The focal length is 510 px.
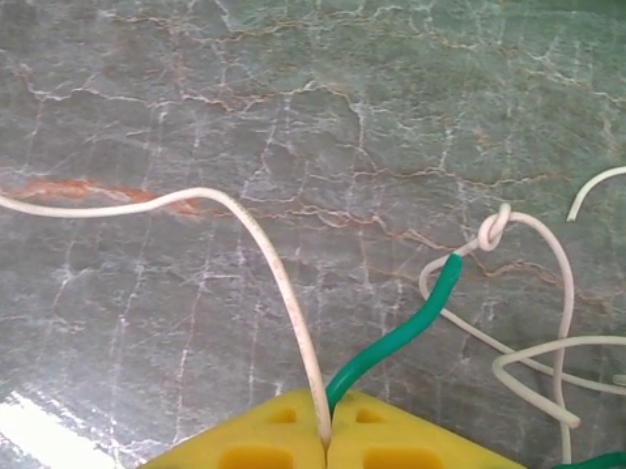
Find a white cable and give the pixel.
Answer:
(234, 209)

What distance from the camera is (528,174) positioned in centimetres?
13.6

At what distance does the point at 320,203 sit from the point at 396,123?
0.031 m

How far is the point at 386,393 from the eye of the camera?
0.130 m

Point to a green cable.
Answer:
(411, 327)

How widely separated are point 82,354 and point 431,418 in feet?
0.308

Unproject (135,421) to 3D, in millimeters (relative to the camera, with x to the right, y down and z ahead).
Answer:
(-46, 49, 136)

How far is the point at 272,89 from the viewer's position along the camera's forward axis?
14.9 centimetres

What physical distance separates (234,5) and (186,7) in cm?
1.5

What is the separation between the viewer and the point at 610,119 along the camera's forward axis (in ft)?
0.447

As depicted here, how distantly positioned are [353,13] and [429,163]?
2.03 inches

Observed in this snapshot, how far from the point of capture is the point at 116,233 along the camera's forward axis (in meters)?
0.146

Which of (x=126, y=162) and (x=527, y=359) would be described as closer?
(x=527, y=359)

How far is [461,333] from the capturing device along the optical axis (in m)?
0.131

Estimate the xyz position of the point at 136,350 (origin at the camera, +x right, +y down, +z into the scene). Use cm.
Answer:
(-4.7, 3.1, 13.9)

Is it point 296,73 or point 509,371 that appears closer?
point 509,371

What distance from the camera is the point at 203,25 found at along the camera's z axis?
15.5 centimetres

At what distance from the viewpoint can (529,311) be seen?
13.0 cm

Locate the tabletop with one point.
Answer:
[169, 46]
